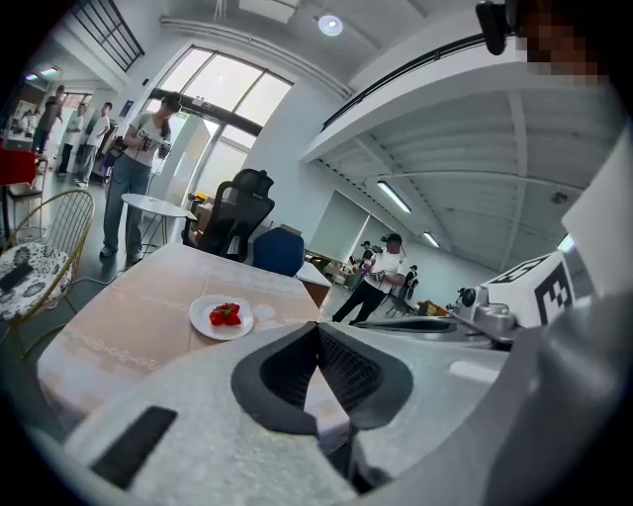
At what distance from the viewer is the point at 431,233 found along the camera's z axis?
166.93 inches

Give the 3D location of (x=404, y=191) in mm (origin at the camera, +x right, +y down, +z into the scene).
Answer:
(1781, -1209, 2703)

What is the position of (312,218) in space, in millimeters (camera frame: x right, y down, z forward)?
(-147, -855, 4045)

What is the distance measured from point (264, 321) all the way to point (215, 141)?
439.4 centimetres

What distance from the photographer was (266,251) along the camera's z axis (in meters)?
1.200

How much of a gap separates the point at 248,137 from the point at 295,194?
1.946 m

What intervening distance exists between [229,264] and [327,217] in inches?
153.02

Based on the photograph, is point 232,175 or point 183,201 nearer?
point 183,201

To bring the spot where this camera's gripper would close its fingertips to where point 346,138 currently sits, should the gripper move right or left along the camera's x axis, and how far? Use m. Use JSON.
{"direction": "right", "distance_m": 0.434}

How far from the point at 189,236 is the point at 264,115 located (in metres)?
3.951

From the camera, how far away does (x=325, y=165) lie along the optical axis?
145.13 inches

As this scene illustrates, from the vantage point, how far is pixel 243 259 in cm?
127.6

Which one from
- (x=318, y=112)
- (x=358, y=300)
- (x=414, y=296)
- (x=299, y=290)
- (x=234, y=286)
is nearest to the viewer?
(x=234, y=286)

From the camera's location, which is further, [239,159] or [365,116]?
[239,159]

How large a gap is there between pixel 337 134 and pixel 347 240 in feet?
10.812

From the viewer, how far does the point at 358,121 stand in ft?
4.753

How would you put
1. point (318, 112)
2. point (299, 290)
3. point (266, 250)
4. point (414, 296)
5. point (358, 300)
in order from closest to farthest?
point (299, 290) → point (266, 250) → point (358, 300) → point (318, 112) → point (414, 296)

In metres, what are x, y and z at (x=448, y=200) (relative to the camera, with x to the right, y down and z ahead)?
(2.649, -1.008, 2.357)

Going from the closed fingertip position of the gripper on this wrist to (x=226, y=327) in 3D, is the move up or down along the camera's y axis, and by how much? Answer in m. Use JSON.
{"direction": "down", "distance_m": 0.126}

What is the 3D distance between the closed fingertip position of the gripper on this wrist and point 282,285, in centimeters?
55.6

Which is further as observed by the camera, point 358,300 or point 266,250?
point 358,300

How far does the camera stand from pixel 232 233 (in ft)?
3.559

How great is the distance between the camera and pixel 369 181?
3.424m

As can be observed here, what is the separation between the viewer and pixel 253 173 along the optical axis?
3.070 feet

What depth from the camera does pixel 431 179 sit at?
2.136 metres

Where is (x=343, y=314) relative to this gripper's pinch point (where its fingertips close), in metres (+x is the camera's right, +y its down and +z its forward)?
(0.414, 0.992, 2.151)

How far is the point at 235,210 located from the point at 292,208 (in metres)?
2.814
